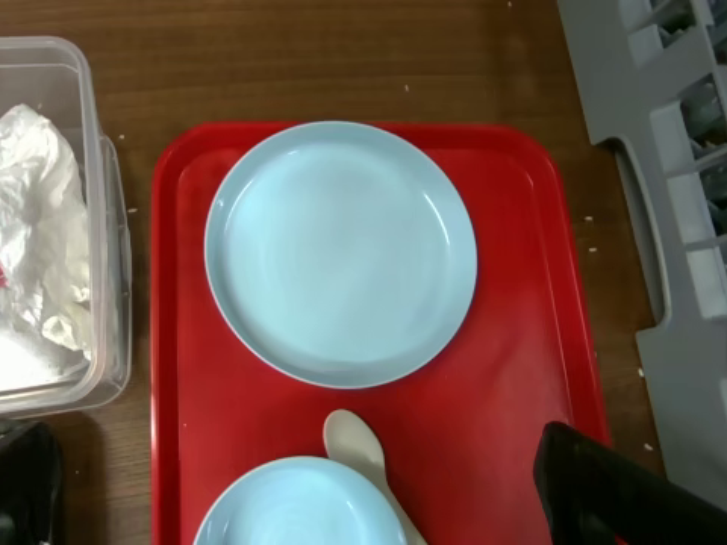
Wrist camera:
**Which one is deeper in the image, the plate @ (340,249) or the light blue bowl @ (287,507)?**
the plate

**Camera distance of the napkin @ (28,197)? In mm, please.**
about 261 mm

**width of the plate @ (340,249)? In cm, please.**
about 18.5 cm

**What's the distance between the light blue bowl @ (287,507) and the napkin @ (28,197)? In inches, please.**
about 9.1 in

